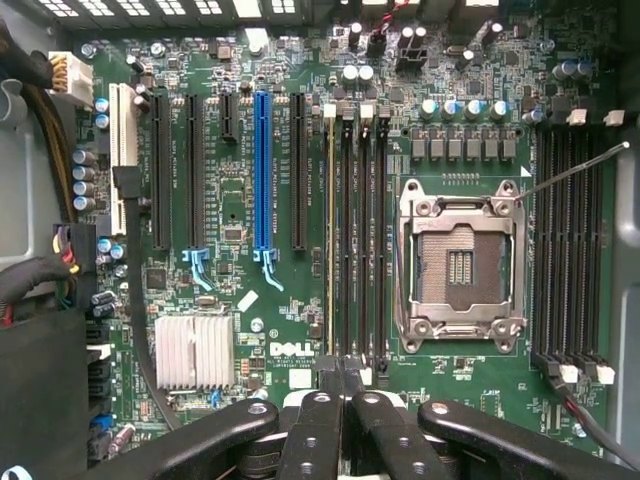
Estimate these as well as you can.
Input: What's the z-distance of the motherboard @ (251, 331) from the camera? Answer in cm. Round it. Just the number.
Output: 24
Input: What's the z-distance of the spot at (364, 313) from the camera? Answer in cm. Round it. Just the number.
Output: 23
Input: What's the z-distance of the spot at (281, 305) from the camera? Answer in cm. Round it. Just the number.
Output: 24
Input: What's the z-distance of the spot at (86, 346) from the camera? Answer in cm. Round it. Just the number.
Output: 22
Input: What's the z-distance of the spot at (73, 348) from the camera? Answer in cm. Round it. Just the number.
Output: 21
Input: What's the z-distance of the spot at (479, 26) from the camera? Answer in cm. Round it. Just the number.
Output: 22
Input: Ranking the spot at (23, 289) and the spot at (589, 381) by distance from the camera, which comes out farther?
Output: spot at (589, 381)
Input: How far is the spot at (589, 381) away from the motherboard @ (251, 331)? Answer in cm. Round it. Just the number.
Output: 21
